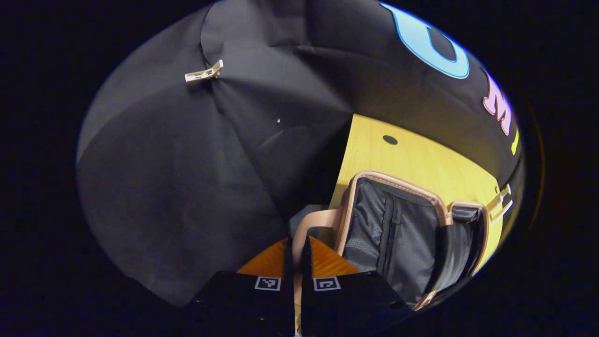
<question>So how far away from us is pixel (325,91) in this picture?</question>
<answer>around 44.1 centimeters</answer>
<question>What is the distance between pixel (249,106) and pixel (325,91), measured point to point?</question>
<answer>around 25.7 centimeters</answer>
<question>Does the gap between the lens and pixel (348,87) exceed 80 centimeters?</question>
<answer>no</answer>
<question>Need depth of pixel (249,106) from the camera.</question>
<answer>around 35.0 centimeters</answer>
